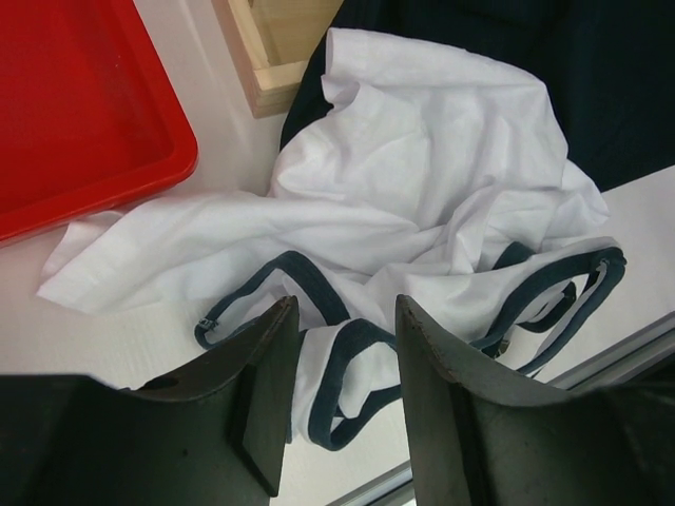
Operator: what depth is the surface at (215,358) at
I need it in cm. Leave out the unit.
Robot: 8.9
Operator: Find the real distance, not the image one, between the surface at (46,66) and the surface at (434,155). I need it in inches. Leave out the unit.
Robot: 11.5
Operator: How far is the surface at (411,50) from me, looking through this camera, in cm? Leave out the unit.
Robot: 25.5
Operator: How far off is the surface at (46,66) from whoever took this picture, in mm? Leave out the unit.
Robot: 298
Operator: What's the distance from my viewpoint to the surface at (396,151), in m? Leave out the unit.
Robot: 0.294
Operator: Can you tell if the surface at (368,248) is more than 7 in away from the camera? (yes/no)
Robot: Yes.
